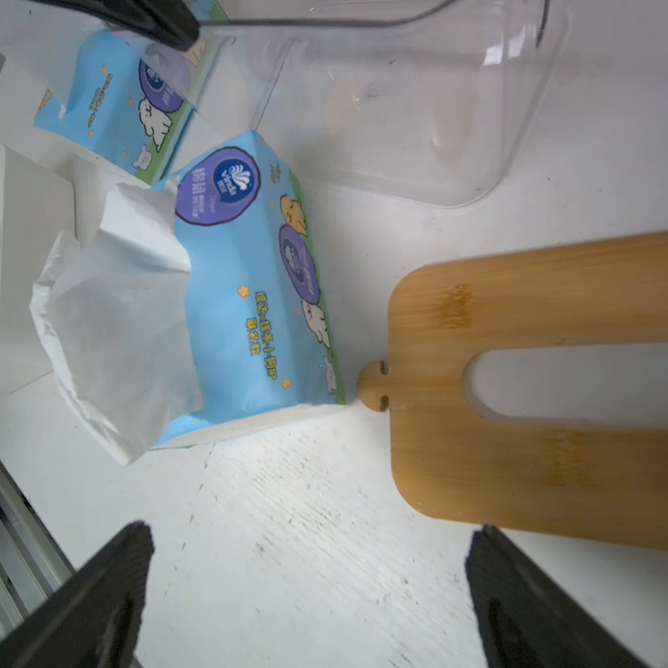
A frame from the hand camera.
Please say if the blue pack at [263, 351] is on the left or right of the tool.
Left.
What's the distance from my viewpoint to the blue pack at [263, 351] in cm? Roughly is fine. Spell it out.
Fifteen centimetres.
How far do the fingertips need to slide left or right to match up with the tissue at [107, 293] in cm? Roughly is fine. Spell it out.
Left by eight centimetres.
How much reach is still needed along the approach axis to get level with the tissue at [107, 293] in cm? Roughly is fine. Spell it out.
Eight centimetres.
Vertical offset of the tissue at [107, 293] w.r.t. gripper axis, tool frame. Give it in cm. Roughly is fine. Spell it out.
Up by three centimetres.
